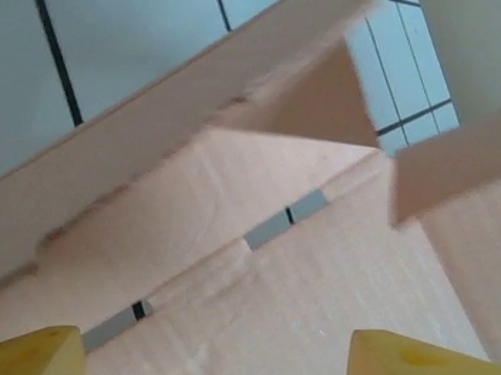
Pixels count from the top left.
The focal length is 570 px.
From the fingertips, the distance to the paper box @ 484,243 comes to 7 centimetres.
